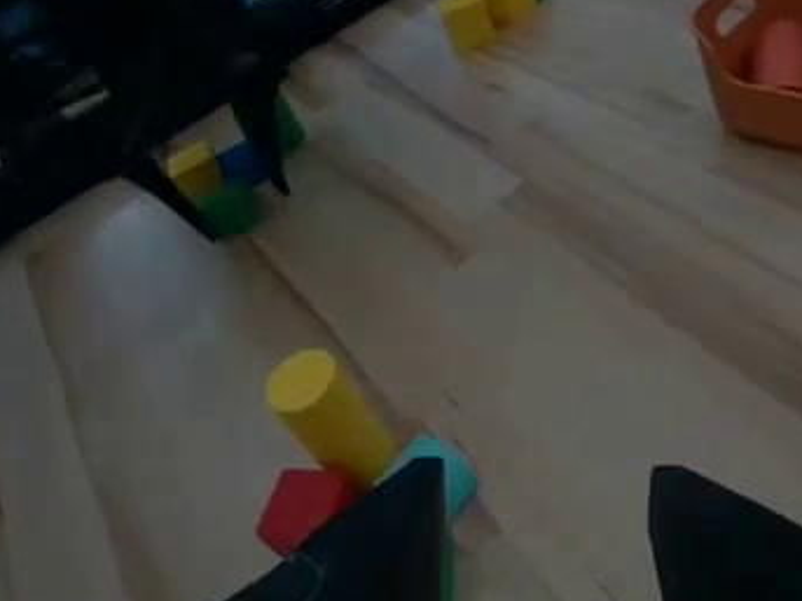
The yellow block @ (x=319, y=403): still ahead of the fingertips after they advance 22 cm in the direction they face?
No.
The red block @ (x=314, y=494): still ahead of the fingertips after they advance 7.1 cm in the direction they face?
Yes.
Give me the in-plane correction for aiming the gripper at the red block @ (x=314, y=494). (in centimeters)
left: 7.6 and down: 9.2
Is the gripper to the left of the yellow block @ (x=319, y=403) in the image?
No.
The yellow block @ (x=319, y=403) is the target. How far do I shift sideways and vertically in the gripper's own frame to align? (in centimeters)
left: 7.2 and down: 5.7
